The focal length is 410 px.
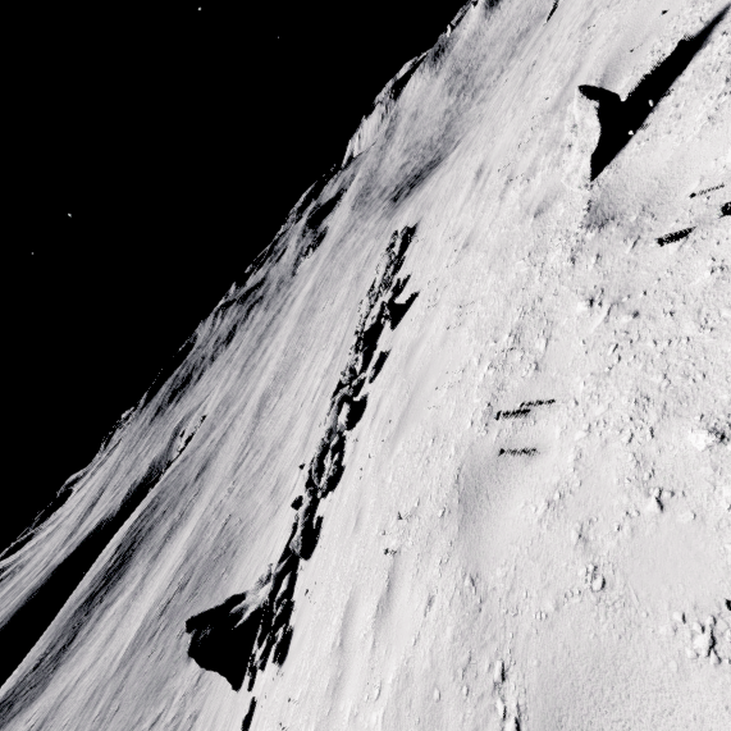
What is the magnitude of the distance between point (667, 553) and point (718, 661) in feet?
1.05

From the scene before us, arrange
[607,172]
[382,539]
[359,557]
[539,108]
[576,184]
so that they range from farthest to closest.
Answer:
[539,108] → [359,557] → [382,539] → [576,184] → [607,172]

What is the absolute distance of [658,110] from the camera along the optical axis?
2890 millimetres

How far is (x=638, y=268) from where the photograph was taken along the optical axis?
7.39ft

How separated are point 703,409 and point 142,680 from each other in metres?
29.1

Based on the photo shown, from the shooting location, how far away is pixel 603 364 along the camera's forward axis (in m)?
2.14

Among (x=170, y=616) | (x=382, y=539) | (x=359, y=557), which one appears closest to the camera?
(x=382, y=539)

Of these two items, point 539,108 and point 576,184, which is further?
point 539,108

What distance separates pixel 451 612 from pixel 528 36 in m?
70.0

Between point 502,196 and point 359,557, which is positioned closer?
point 359,557

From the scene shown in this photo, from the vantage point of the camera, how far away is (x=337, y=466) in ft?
27.9

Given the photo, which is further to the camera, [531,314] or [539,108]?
[539,108]

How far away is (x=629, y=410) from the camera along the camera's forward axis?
6.01 ft

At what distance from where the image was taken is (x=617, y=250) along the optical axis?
253 cm

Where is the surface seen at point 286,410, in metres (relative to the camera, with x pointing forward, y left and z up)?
(33.65, 6.50, -3.64)

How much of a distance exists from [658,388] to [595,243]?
148 centimetres

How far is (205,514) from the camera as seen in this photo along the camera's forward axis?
35110 millimetres

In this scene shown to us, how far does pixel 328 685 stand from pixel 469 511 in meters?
2.53

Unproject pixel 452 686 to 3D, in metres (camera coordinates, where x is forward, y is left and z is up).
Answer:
(2.05, -0.43, -1.60)

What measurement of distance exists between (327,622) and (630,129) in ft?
18.7

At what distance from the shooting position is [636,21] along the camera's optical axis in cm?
424

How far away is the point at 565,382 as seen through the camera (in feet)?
7.82

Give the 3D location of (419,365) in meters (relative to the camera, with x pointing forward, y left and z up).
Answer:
(5.92, -0.78, 0.00)
